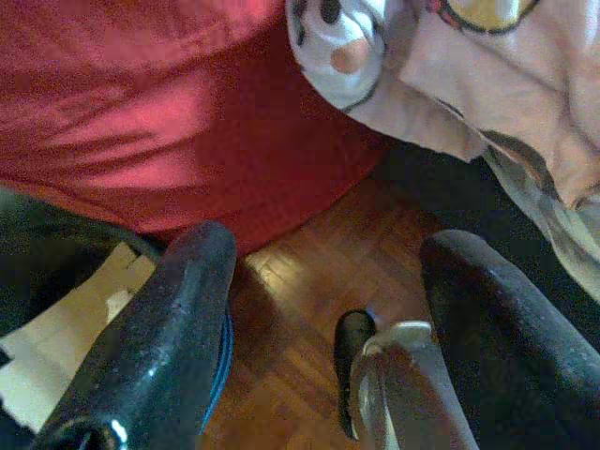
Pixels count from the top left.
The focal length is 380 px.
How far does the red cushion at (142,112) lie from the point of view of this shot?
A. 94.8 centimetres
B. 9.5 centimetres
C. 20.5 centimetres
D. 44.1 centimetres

C

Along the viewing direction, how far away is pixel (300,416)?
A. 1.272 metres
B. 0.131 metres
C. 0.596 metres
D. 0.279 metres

C

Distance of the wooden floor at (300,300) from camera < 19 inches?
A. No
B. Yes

A

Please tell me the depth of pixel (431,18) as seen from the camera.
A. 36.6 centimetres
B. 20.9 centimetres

B

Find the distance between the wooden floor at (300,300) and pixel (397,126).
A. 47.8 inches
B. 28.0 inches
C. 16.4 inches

C

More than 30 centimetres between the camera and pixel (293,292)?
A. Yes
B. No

A

